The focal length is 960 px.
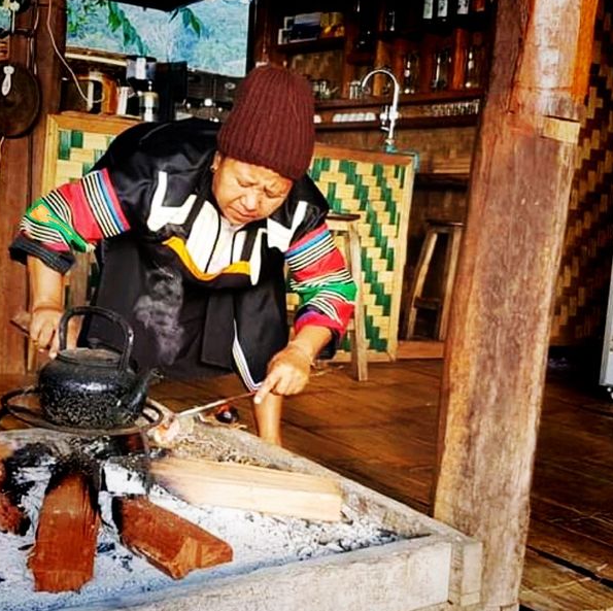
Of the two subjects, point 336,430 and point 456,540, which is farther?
point 336,430

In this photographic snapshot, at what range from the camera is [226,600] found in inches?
64.6

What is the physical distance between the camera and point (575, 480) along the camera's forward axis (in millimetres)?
3146

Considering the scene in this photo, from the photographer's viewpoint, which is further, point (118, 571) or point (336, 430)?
point (336, 430)

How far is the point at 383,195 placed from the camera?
5145 millimetres

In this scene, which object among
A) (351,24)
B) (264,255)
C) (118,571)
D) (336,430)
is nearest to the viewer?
(118,571)

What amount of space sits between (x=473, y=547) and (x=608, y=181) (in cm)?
462

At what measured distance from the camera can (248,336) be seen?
280cm

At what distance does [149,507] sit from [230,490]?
0.24 m

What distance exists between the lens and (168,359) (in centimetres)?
276

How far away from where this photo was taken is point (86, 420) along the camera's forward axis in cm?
189

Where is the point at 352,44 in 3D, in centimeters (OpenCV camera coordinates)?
(38, -214, 791)

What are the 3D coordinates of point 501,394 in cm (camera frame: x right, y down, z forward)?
(40, 18, 198)

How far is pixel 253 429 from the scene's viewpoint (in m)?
3.56

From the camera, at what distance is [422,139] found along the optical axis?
6.93 meters

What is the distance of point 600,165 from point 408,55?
203 centimetres

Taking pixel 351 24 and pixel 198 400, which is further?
pixel 351 24

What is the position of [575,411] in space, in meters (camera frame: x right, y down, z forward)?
(1.20, 0.47, 4.32)

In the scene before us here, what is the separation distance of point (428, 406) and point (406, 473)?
1140 millimetres

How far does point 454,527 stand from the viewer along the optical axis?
2050 millimetres

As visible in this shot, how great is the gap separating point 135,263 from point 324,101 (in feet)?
18.1

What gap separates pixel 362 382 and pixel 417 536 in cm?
266

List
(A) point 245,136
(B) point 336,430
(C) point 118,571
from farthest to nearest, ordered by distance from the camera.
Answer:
(B) point 336,430, (A) point 245,136, (C) point 118,571
